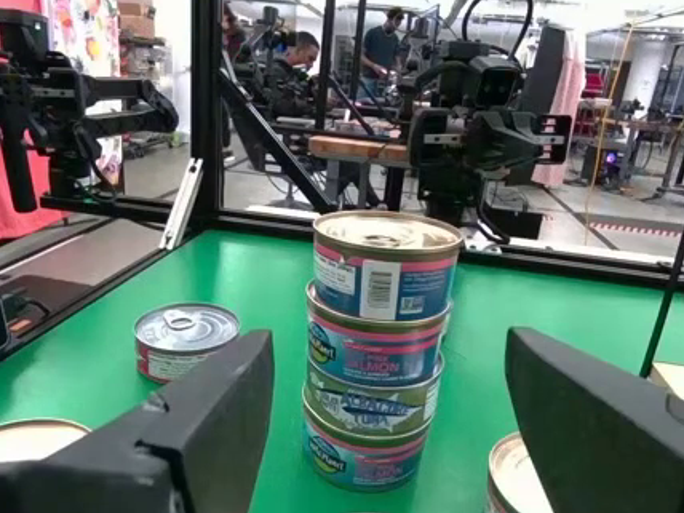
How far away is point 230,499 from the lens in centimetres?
7.9

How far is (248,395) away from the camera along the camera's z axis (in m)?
0.086

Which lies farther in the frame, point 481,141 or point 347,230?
point 481,141

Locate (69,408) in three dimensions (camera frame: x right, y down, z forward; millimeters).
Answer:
(-192, 107, 362)

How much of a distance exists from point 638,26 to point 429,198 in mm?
4666

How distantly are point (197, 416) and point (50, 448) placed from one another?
257 mm

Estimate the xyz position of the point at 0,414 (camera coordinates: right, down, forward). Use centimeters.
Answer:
(-23.5, 10.9, 35.2)

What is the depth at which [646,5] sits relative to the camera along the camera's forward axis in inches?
170.42

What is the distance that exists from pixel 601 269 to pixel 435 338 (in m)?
0.542

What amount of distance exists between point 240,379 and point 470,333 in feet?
1.595

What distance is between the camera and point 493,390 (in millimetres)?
438

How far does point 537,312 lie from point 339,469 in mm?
377

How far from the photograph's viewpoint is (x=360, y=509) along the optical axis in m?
0.305

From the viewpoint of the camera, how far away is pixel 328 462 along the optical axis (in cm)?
32.1

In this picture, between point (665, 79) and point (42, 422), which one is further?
point (665, 79)

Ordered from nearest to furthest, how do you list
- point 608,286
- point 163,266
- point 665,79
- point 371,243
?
point 371,243 → point 163,266 → point 608,286 → point 665,79

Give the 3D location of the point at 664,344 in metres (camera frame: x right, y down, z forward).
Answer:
(0.346, 0.094, 0.556)

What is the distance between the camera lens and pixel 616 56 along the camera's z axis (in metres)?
4.505

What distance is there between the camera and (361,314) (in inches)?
10.98

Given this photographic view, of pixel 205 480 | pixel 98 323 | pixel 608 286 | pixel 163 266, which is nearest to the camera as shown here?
pixel 205 480

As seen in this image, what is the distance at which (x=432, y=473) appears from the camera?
0.338 meters

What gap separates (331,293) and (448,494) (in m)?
0.152

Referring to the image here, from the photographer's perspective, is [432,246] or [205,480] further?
[432,246]
